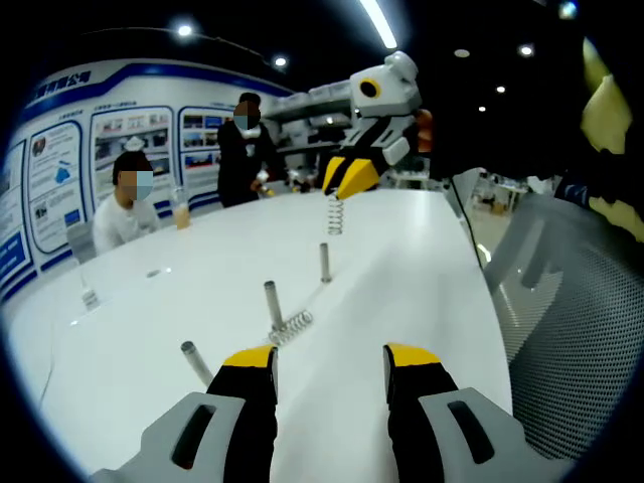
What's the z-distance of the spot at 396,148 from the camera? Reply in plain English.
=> In camera coordinates, the spot at 396,148 has a depth of 196 millimetres.
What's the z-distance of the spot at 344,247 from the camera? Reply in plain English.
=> In camera coordinates, the spot at 344,247 has a depth of 447 millimetres.
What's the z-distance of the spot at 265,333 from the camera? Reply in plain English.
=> In camera coordinates, the spot at 265,333 has a depth of 213 millimetres.
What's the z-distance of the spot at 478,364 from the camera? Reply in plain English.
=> In camera coordinates, the spot at 478,364 has a depth of 140 millimetres.
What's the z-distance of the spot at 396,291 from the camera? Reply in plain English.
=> In camera coordinates, the spot at 396,291 has a depth of 278 millimetres.
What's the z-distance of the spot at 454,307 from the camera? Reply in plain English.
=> In camera coordinates, the spot at 454,307 has a depth of 227 millimetres.
